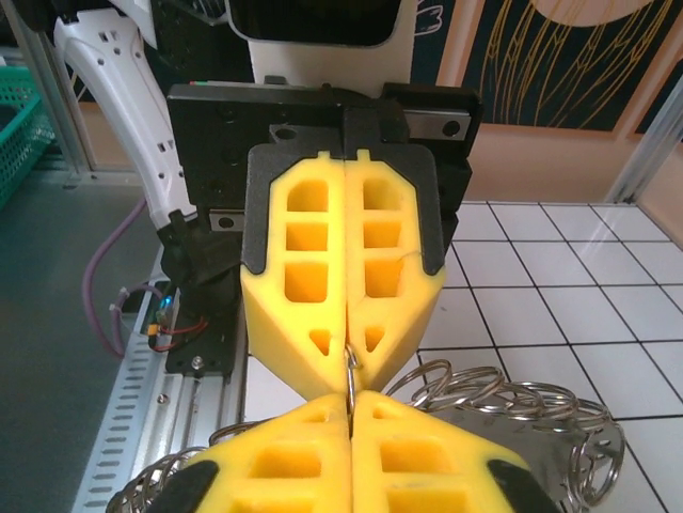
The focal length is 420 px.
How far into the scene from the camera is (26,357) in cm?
44.8

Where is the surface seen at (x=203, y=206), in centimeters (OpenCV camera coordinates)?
(-5.0, -2.0, 15.4)

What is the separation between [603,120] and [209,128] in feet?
2.717

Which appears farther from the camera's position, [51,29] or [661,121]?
[661,121]

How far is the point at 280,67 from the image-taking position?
13.5 centimetres

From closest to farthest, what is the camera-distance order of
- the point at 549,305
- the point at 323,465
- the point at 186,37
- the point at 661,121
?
the point at 323,465
the point at 186,37
the point at 549,305
the point at 661,121

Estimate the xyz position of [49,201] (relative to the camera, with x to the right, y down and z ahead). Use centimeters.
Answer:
(-44.6, -9.1, 63.8)

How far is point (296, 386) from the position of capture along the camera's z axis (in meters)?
0.108

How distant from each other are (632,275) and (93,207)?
0.831 meters

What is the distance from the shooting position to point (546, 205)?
76.1 centimetres

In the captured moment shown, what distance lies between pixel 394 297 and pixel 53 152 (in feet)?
2.720

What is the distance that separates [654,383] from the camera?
499mm

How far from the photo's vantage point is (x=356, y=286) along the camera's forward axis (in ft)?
0.333

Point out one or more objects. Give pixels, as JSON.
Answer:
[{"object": "green basket", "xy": [12, 119]}]

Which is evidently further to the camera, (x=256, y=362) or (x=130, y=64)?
(x=256, y=362)

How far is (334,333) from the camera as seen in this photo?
9.6 centimetres

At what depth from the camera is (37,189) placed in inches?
25.87

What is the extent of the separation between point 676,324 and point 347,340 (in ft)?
2.184
